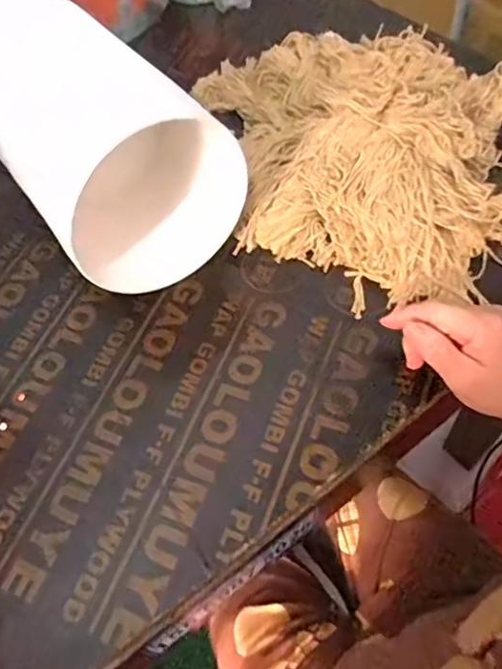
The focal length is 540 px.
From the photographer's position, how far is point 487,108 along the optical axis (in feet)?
1.87

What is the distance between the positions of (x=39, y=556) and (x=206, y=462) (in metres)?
0.14

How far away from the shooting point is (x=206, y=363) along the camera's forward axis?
0.46 m

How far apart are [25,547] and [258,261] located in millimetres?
310

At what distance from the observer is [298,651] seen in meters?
0.54

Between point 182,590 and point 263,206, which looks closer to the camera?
point 182,590

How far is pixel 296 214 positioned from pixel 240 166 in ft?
0.29

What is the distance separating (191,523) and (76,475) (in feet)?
0.33

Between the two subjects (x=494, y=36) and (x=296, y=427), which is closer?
(x=296, y=427)

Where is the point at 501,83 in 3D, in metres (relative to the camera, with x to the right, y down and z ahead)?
(0.271, -0.271, 0.584)

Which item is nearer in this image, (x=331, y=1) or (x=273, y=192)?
(x=273, y=192)

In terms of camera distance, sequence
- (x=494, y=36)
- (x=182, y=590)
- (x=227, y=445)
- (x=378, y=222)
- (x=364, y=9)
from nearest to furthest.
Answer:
(x=182, y=590) < (x=227, y=445) < (x=378, y=222) < (x=364, y=9) < (x=494, y=36)

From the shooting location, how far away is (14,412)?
453 mm

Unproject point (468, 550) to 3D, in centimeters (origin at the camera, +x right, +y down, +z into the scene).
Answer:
(22.8, 22.7, 57.3)

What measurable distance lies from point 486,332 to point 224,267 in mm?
244

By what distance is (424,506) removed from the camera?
0.61m

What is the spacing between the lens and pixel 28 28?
0.51 metres

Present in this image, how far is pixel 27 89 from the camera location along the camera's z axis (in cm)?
48.8

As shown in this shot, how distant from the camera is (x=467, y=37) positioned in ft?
4.76

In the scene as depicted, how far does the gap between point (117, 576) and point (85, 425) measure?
123 millimetres

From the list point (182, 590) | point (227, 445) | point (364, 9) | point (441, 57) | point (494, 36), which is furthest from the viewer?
point (494, 36)

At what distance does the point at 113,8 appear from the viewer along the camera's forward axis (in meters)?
0.71

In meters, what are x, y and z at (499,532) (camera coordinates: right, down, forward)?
(0.424, 0.337, 0.932)
